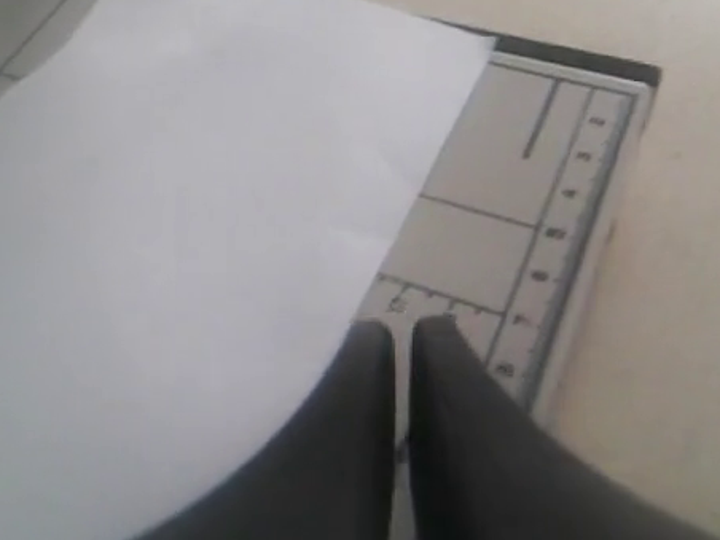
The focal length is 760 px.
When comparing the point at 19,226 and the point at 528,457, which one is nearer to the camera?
the point at 528,457

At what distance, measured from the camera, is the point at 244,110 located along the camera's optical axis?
17.9 centimetres

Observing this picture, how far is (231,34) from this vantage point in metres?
0.192

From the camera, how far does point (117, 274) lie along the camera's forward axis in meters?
0.161

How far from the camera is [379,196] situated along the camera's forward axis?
162 mm

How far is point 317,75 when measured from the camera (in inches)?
7.13

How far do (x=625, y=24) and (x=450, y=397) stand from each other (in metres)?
0.177

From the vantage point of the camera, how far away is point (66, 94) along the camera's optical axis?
189mm

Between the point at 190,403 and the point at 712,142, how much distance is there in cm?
15.0

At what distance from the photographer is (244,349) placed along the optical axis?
0.149m

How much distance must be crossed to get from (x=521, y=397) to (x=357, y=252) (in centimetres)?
4.3

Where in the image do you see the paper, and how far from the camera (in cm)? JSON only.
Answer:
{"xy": [166, 220], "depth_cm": 16.6}

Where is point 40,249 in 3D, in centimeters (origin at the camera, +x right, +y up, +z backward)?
(-6.7, 0.5, -16.7)

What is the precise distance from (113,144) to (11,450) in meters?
0.070

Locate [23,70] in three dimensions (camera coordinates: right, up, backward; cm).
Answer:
(-8.5, 5.0, -19.5)

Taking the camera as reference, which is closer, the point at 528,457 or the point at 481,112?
the point at 528,457

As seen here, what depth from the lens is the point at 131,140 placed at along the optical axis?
0.179m

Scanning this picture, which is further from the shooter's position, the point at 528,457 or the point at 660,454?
the point at 660,454
